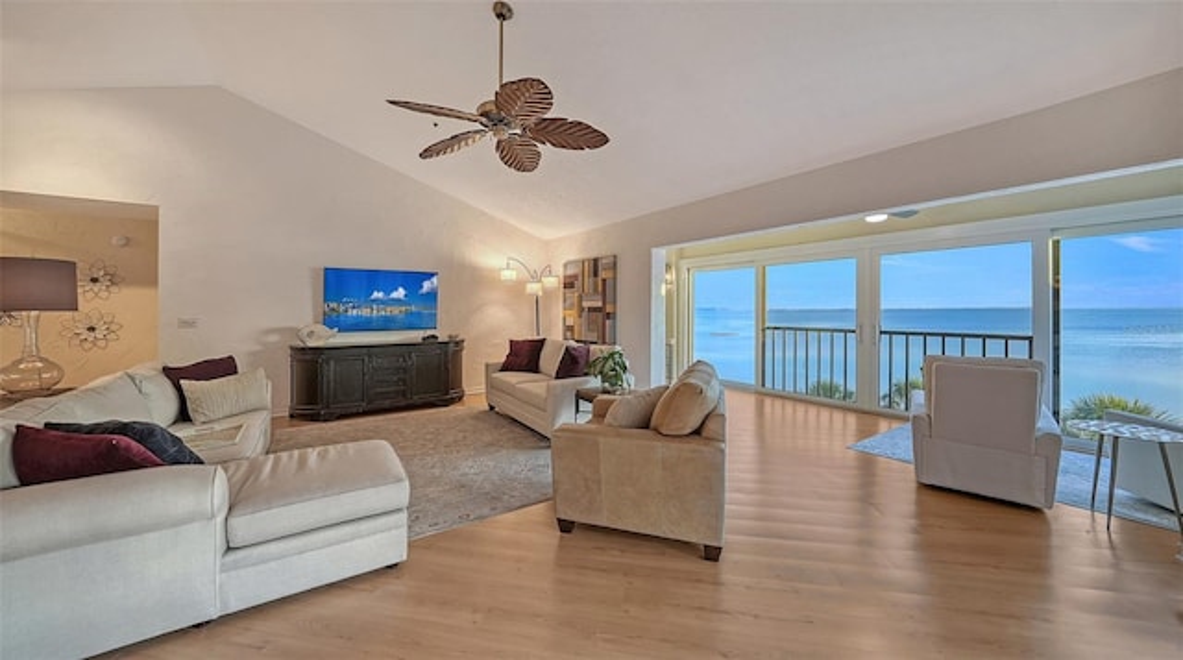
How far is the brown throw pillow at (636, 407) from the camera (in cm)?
251.8
